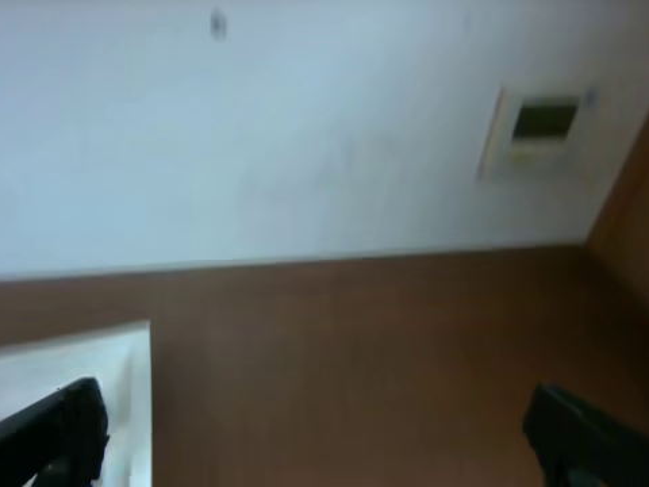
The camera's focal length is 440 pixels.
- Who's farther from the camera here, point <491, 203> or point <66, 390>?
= point <491, 203>
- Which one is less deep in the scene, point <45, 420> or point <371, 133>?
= point <45, 420>
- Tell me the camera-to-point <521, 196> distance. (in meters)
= 0.677
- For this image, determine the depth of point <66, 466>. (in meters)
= 0.081
